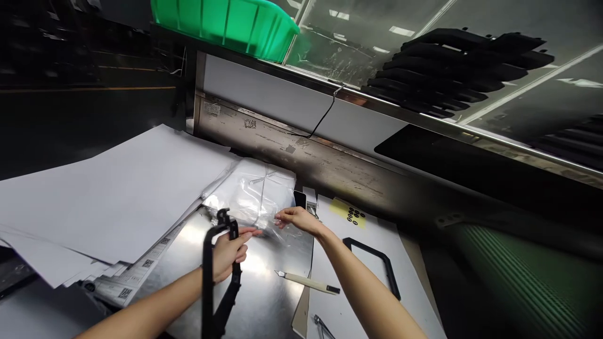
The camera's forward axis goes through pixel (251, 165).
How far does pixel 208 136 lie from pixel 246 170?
1.031 feet

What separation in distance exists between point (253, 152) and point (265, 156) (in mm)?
55

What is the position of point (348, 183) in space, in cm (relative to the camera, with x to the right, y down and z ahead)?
(35.6, 8.6, 54.9)

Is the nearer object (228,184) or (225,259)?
(225,259)

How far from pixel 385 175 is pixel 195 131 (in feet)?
2.479

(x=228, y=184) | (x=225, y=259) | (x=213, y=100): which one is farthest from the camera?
(x=213, y=100)

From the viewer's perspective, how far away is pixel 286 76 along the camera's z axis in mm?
261

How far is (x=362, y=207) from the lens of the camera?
59.2cm

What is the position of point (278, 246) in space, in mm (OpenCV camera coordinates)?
(75, 299, 418)

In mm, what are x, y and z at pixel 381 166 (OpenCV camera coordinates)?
(406, -1, 466)

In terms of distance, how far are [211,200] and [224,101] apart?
0.431m

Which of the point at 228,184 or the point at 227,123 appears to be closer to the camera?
the point at 228,184

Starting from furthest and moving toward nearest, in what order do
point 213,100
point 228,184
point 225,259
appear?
point 213,100, point 228,184, point 225,259

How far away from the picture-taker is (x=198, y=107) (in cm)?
57.0

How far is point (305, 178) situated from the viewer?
61.7cm

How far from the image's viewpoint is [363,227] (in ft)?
1.709

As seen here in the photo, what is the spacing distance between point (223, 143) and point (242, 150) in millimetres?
96

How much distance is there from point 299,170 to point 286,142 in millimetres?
170

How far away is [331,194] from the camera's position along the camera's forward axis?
605 millimetres

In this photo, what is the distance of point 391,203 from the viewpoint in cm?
54.1

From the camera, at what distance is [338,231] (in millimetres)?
477

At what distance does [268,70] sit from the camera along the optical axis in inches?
10.36

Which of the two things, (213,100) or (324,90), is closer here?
(324,90)
